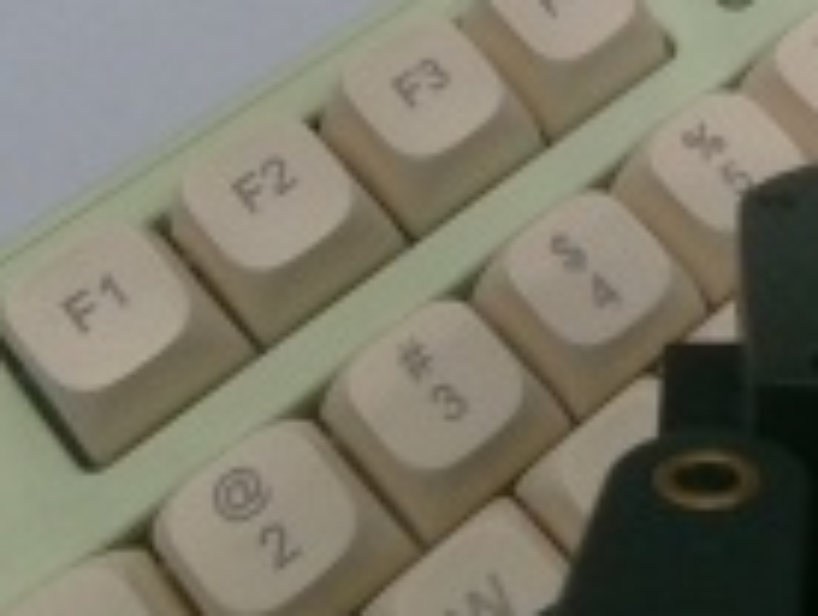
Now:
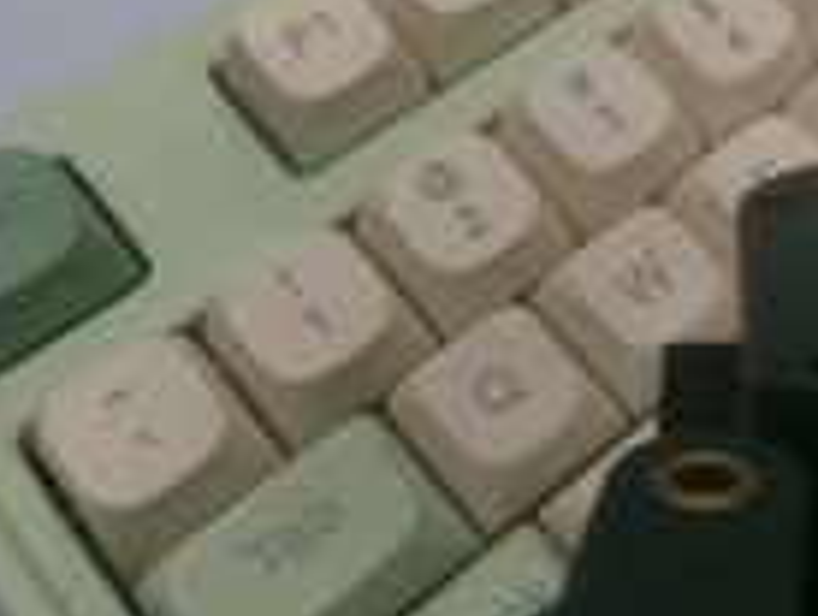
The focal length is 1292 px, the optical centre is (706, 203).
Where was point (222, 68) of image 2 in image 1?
[0, 332]
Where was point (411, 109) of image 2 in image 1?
[224, 378]
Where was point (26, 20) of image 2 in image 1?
out of view
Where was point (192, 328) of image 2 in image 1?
out of view
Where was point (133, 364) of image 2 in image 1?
out of view
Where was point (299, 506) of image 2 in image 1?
out of view
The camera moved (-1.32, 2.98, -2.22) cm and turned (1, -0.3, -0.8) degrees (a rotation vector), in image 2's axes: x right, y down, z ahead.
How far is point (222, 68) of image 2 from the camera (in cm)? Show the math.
In image 1: (0, 332)
Lens distortion: small
Corrected for the turn = (0, 332) rotated by (-1, 0.3, 0.8) degrees = (6, 345)
Disparity in y = 345 - 68 = 277 px
Pixels from centre = 345 - 203 = 142 px
Depth = (focal length * move down - pixels from centre * move ahead) / disparity = (1292 * 2.98 - 142 * (-2.22)) / 277 = (3850.16 - (-315.24)) / 277 = 4165.4 / 277 = 15.0 cm
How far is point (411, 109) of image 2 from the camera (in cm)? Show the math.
In image 1: (224, 378)
Lens distortion: small
Corrected for the turn = (224, 378) rotated by (-1, 0.3, 0.8) degrees = (228, 394)
Disparity in y = 394 - 109 = 285 px
Pixels from centre = 394 - 203 = 191 px
Depth = (focal length * move down - pixels from centre * move ahead) / disparity = (1292 * 2.98 - 191 * (-2.22)) / 285 = (3850.16 - (-424.02)) / 285 = 4274.18 / 285 = 15.0 cm
